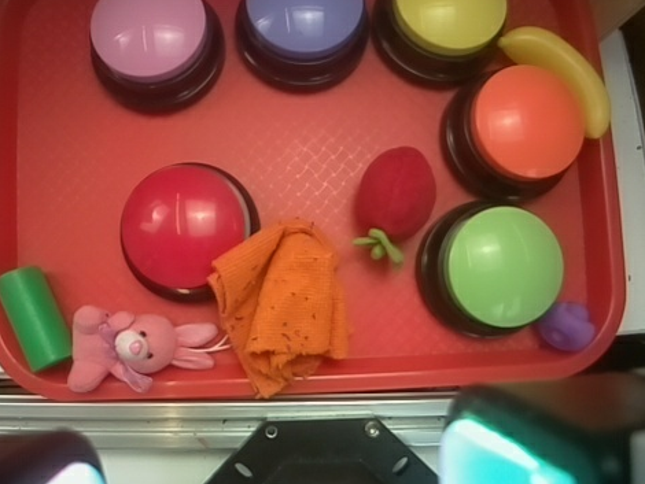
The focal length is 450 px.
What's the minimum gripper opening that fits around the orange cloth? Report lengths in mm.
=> approximately 71 millimetres
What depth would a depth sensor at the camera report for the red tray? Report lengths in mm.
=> approximately 287 millimetres
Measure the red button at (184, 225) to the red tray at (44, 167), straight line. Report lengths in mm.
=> approximately 114 millimetres
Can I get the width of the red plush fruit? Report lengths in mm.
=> approximately 43 millimetres
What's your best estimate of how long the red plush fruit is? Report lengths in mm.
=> approximately 66 millimetres
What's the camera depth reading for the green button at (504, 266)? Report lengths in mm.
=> approximately 252 millimetres
